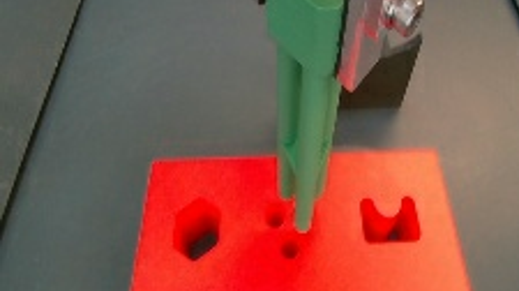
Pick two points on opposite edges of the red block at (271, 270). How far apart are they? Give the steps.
Physical span ≈ 22.6 cm
Edge pixels: (137, 270), (464, 270)
Span in the image = 464 - 137 = 327 px
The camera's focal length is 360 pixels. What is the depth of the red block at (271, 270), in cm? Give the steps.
Distance = focal length · physical span / span in the image = 360 · 22.6 / 327 = 24.9 cm
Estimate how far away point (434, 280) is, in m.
0.245
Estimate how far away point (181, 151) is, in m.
0.346
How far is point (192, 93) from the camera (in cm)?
37.7
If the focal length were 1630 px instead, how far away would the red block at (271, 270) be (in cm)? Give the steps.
Distance = focal length · physical span / span in the image = 1630 · 22.6 / 327 = 112.7 cm
